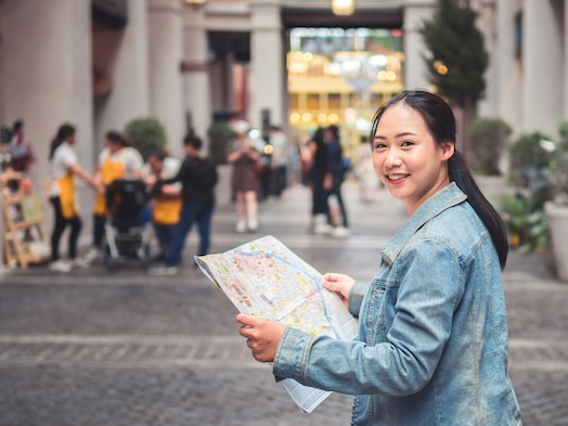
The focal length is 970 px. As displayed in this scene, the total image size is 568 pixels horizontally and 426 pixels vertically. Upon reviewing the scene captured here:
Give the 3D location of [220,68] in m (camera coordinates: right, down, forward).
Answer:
(-2.43, -5.53, 37.04)

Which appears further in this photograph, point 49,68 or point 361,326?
point 49,68

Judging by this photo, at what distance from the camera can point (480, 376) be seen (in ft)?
7.45

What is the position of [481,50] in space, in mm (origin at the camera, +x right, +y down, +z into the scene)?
(4506, -3704, 21953)

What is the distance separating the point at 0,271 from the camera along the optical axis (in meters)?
11.9

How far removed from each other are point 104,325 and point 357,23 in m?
25.3

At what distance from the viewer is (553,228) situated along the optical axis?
10.9 m

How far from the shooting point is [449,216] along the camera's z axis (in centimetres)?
229

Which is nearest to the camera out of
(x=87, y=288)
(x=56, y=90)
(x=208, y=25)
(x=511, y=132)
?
(x=87, y=288)

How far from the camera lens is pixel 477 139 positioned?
763 inches

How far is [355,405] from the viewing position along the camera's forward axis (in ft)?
8.11

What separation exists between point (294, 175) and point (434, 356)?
141ft

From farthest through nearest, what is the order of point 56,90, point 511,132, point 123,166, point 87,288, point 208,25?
1. point 208,25
2. point 511,132
3. point 56,90
4. point 123,166
5. point 87,288

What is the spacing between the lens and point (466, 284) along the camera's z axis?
88.1 inches

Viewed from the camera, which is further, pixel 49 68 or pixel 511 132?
pixel 511 132

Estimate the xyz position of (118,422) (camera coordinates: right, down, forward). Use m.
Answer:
(-0.96, 1.21, 5.60)

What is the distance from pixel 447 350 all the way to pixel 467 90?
67.0ft

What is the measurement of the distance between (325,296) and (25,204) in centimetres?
1065

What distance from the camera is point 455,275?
2176mm

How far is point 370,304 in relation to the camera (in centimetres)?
237

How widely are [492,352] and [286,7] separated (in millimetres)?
29827

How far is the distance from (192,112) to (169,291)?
709 inches

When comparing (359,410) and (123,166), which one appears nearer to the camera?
(359,410)
